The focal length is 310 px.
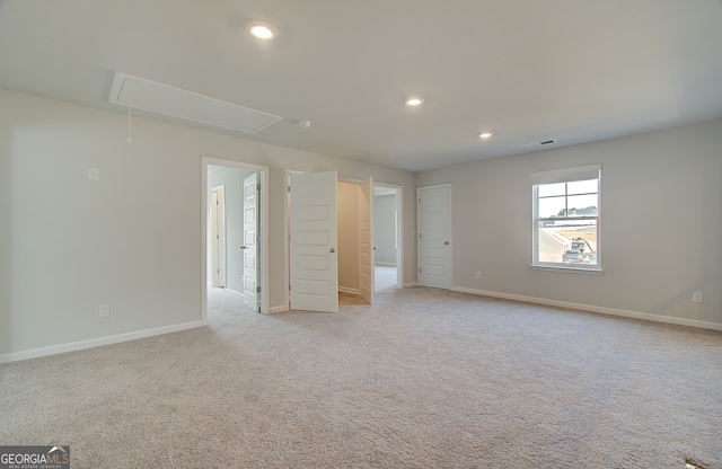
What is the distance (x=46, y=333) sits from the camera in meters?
3.01

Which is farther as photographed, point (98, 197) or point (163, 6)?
point (98, 197)

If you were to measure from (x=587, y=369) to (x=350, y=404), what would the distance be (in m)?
2.07

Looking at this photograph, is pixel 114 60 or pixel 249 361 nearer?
pixel 114 60

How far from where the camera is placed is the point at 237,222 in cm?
583

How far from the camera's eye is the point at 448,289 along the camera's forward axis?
6.34 meters

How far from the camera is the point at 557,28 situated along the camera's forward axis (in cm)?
201

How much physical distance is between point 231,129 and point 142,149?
0.98 metres

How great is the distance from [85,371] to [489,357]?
355 centimetres

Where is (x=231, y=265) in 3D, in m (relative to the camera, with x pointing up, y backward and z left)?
(-0.61, -6.11, 2.52)

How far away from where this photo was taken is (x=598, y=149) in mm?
4520

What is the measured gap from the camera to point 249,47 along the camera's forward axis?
219 cm

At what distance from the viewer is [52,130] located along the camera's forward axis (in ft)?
9.94

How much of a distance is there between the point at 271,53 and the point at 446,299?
15.0 ft

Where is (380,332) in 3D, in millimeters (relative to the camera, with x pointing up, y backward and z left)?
(-1158, -3715, -234)

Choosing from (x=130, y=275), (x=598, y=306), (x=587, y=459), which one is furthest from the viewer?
(x=598, y=306)

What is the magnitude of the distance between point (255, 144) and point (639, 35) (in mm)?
4079

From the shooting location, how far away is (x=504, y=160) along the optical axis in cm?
554

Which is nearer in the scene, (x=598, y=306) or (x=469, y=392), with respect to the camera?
(x=469, y=392)

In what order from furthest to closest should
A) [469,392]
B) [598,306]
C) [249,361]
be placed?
[598,306]
[249,361]
[469,392]

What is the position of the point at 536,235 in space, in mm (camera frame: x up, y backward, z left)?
(-9, -5227, -2928)

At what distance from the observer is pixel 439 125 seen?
12.6ft

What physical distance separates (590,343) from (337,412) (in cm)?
283
